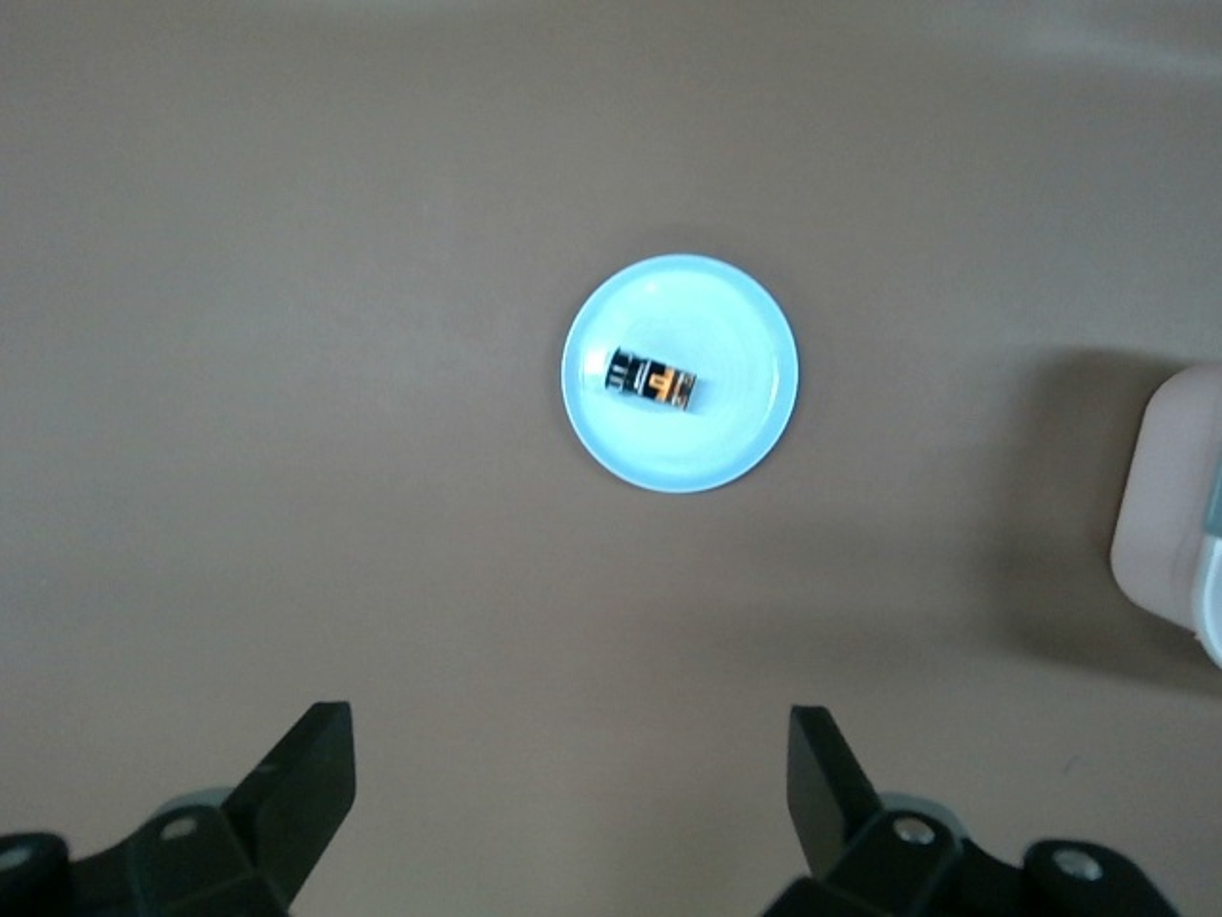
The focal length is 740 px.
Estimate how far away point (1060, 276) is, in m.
0.582
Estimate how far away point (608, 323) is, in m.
0.597
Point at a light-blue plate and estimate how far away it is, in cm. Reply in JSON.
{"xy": [694, 314], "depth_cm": 59.4}
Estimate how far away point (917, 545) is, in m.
0.600
